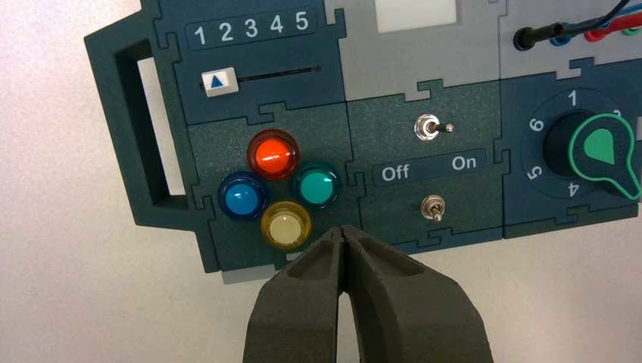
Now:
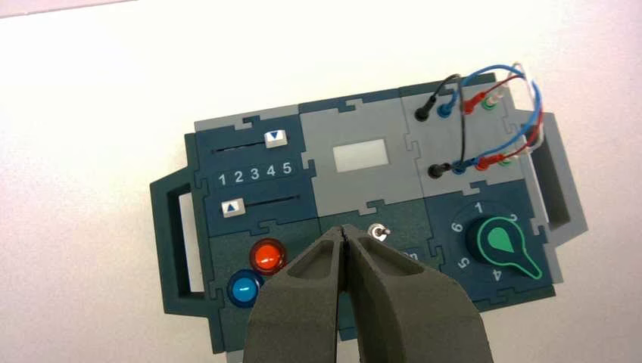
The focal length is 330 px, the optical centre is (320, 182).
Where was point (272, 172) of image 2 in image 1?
[278, 27]
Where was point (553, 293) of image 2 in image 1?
[634, 214]
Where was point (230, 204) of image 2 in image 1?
[215, 77]
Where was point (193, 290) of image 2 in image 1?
[172, 192]
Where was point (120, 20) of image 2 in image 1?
out of view
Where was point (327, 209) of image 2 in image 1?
[359, 90]
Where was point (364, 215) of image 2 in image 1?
[412, 102]
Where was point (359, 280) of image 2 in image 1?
on the gripper
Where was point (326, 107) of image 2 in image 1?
out of view
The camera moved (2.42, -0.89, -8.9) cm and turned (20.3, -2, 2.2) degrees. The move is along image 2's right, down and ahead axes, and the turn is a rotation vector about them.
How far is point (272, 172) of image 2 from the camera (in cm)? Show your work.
Same point in image 1: (278, 27)
Lens distortion: small
Corrected for the turn = (278, 27) rotated by (-20.3, 2, -2.2) degrees = (290, 156)
Disparity in x = 290 − 272 = 18 px
Pixels from centre = 290 − 320 = -30 px
Depth = (focal length × move right − pixels from centre × move ahead) / disparity = (330 × 2.42 − (-30) × (-8.9)) / 18 = (798.6 − 267) / 18 = 531.6 / 18 = 29.5 cm
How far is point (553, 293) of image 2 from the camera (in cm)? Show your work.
Same point in image 1: (634, 214)
Lens distortion: small
Corrected for the turn = (634, 214) rotated by (-20.3, 2, -2.2) degrees = (694, 331)
Disparity in x = 694 − 553 = 141 px
Pixels from centre = 694 − 320 = 374 px
Depth = (focal length × move right − pixels from centre × move ahead) / disparity = (330 × 2.42 − 374 × (-8.9)) / 141 = (798.6 − (-3328.6)) / 141 = 4127.2 / 141 = 29.3 cm
